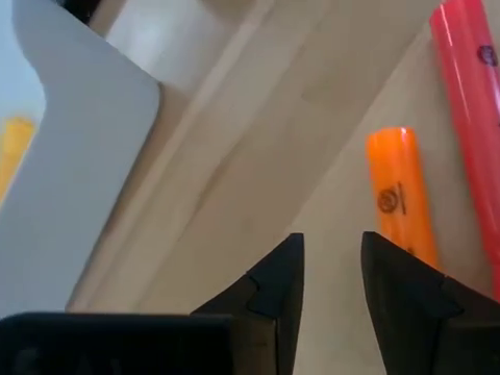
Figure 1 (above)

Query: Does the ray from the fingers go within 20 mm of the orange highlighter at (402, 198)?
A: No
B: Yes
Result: A: No
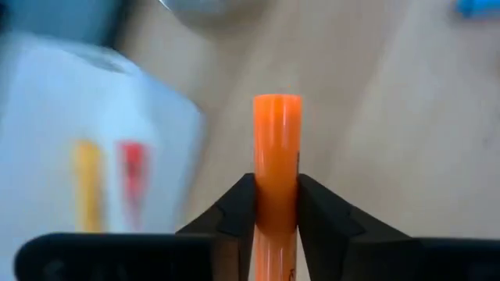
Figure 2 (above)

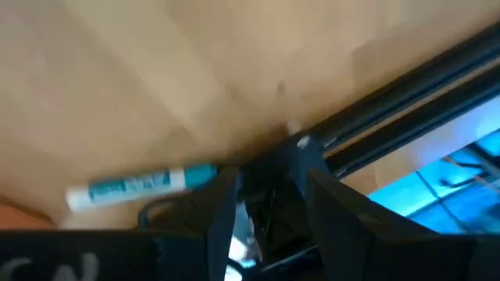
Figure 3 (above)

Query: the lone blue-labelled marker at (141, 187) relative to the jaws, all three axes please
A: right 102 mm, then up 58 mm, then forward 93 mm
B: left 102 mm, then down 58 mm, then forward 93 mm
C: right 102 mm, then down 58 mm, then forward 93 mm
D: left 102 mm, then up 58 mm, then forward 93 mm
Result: B: left 102 mm, then down 58 mm, then forward 93 mm
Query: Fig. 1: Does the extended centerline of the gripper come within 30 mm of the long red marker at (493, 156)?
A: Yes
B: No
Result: B: No
